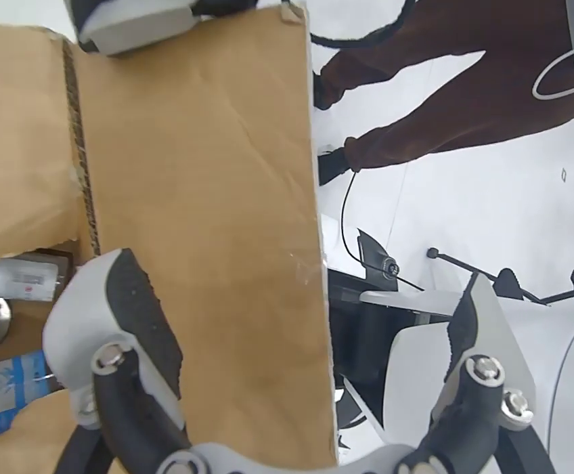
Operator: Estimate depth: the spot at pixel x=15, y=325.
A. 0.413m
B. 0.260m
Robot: B. 0.260m
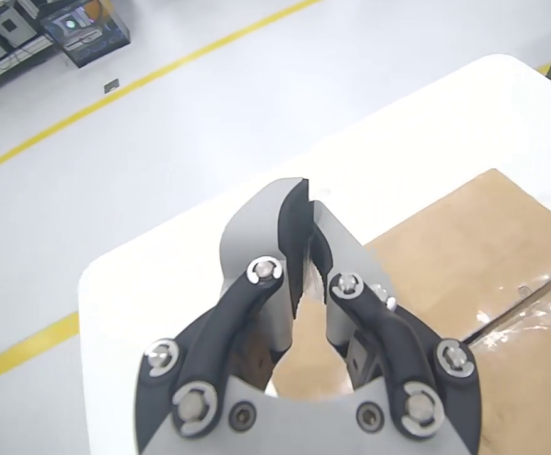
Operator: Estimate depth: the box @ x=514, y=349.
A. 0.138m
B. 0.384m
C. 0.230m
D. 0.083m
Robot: C. 0.230m
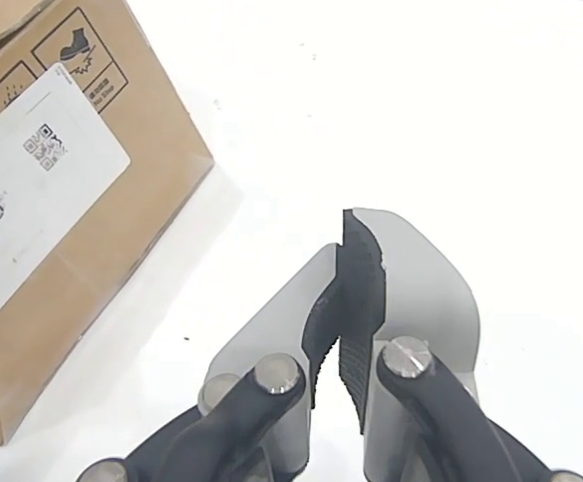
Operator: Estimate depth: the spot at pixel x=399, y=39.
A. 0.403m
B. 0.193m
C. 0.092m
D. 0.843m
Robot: A. 0.403m
